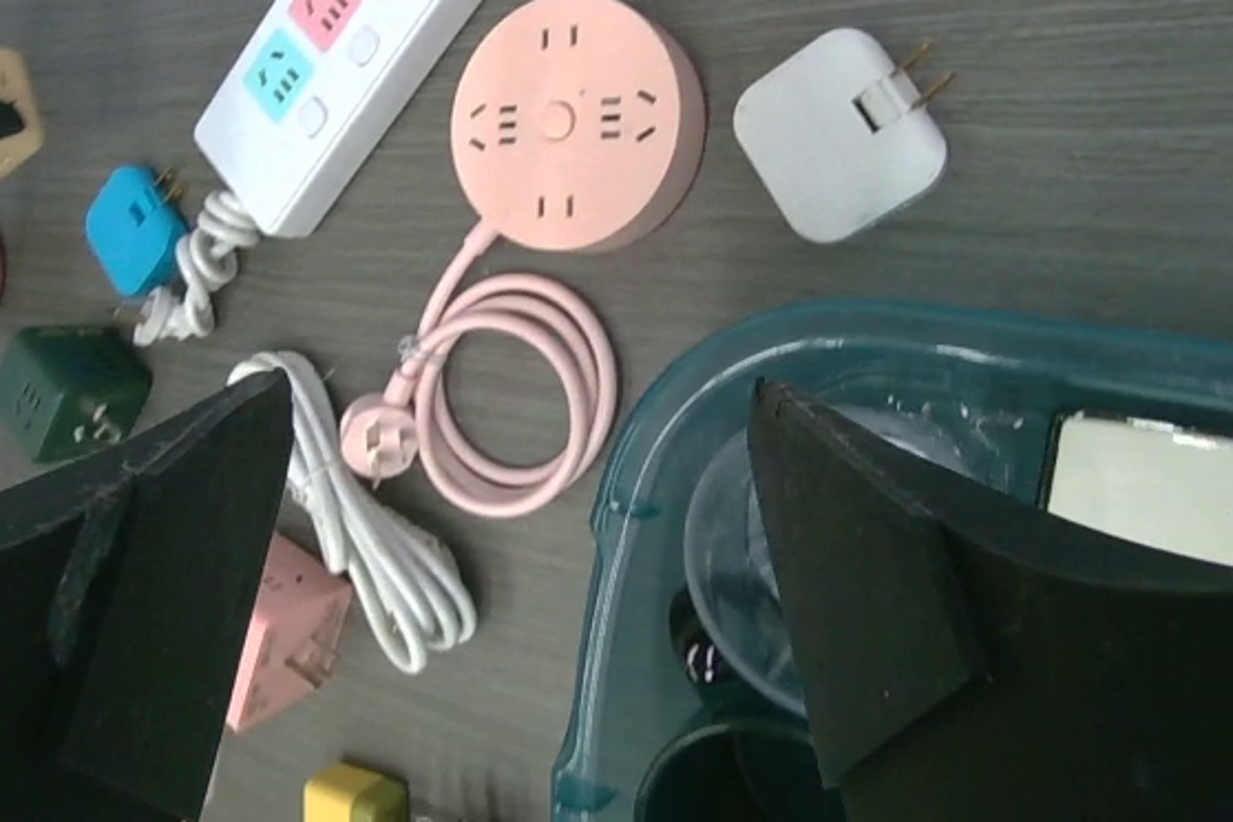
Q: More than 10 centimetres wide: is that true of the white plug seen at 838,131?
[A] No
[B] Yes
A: A
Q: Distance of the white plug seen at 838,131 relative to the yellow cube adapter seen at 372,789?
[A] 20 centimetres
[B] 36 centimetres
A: B
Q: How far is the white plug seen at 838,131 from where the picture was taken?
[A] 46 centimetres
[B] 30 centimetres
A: B
